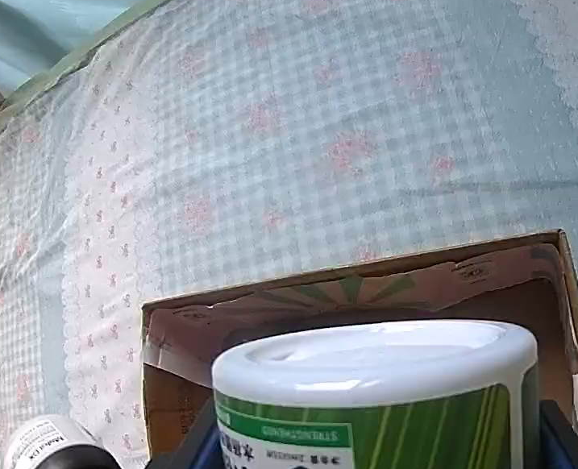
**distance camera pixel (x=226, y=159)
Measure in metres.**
Around 0.511 metres

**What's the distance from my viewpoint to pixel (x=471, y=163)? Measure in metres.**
Around 0.382 metres

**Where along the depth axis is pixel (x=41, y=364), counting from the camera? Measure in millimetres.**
Around 588 millimetres

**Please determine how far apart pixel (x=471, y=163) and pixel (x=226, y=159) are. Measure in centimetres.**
Around 25.0 centimetres

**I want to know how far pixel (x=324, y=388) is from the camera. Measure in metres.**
Around 0.071 metres

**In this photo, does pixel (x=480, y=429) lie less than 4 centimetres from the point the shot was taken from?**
No

